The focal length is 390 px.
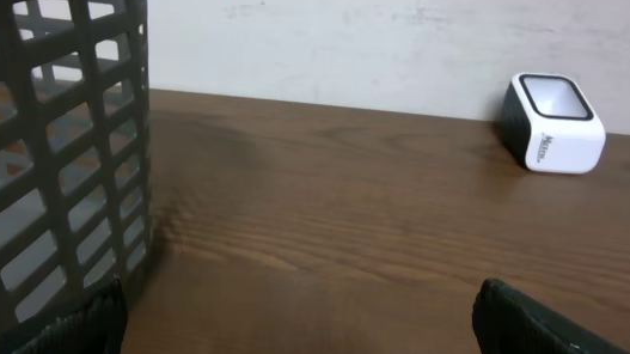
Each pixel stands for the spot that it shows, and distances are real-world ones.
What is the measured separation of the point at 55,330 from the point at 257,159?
0.387 metres

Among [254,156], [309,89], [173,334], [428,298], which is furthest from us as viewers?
[309,89]

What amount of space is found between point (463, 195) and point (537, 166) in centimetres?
11.3

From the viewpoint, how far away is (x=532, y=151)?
454 mm

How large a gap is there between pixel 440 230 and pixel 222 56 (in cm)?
40.5

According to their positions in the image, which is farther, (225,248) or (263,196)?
(263,196)

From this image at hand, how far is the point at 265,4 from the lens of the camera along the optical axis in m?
0.535

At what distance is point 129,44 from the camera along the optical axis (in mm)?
185

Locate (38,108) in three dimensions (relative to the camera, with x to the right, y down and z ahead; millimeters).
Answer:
(-102, -25, 136)

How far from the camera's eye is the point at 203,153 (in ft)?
1.486

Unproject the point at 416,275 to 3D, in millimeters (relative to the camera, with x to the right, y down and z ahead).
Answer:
(83, 81, 326)

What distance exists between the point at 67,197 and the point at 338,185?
28.8 cm

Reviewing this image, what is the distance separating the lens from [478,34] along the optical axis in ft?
1.785

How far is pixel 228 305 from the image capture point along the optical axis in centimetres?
28.2

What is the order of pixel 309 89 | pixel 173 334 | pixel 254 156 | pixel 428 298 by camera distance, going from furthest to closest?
pixel 309 89 → pixel 254 156 → pixel 428 298 → pixel 173 334

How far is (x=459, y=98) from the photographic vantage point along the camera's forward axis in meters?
0.593

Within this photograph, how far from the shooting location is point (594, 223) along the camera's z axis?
411 mm

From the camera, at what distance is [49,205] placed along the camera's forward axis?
157 mm

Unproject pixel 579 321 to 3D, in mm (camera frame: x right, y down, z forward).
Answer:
(199, 108, 304)

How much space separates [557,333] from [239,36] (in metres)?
0.567

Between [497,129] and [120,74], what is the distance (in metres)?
0.536

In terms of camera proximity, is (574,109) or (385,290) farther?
(574,109)

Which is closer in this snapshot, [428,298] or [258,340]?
[258,340]
